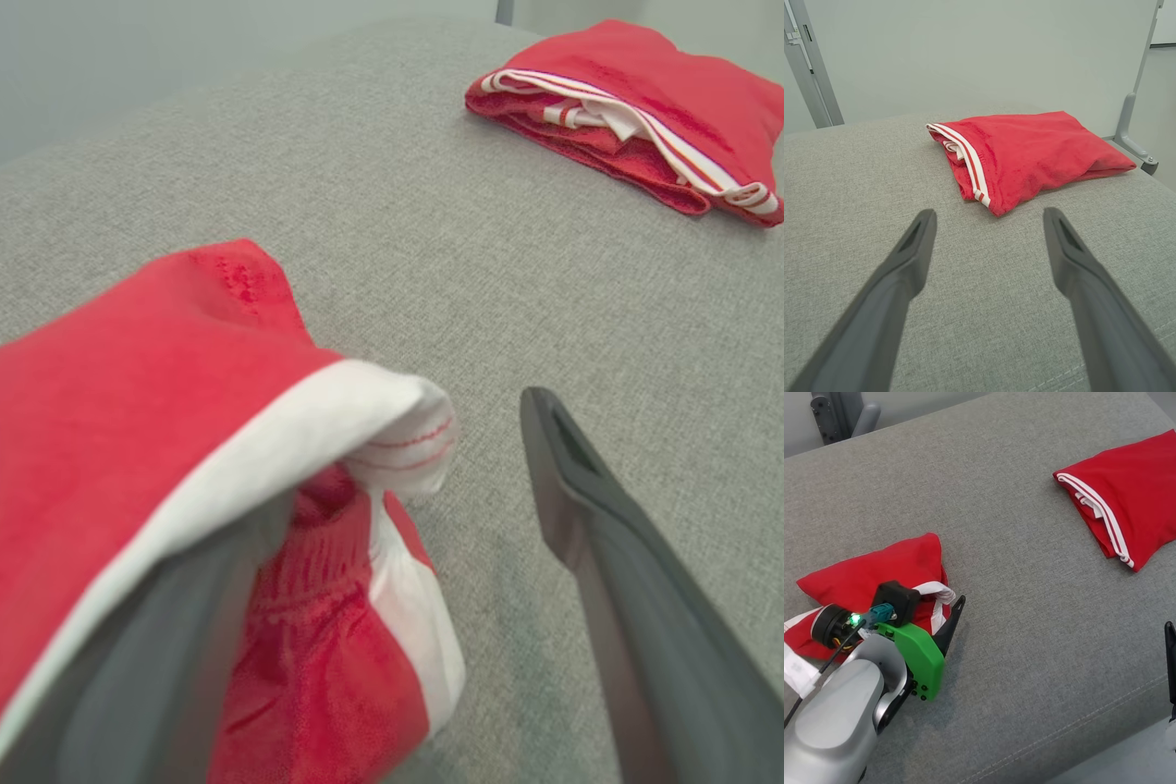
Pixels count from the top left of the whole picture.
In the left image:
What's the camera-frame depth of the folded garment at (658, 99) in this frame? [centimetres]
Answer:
The depth is 25.7 cm.
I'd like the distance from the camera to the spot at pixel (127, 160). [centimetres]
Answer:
The camera is 24.7 cm from the spot at pixel (127, 160).
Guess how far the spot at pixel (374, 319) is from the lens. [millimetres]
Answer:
199 mm from the camera.
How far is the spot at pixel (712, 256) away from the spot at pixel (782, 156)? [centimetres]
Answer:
Roughly 13.3 cm.
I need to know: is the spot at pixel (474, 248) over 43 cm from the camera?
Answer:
Nope
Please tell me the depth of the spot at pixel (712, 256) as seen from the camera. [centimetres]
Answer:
Approximately 23.5 cm.
